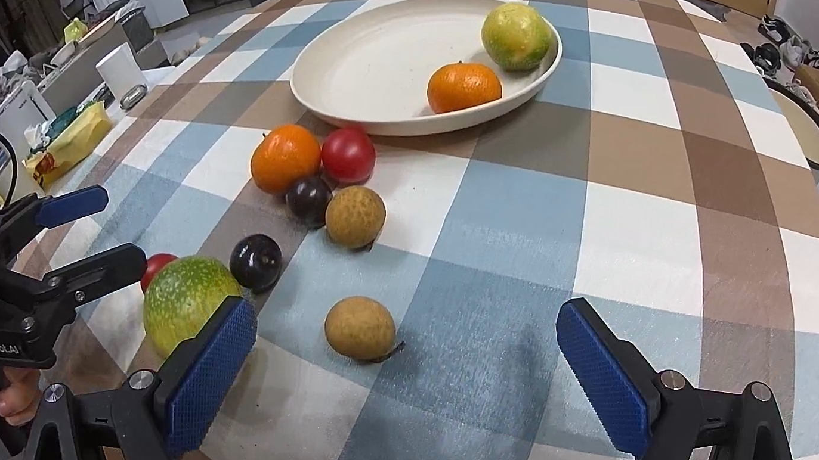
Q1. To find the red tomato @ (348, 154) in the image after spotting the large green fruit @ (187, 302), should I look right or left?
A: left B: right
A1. B: right

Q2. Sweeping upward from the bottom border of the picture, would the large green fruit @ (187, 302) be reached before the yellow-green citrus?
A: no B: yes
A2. B: yes

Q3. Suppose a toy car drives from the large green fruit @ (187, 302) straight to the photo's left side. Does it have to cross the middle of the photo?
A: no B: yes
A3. A: no

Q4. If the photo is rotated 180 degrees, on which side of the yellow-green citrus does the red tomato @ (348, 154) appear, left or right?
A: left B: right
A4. B: right

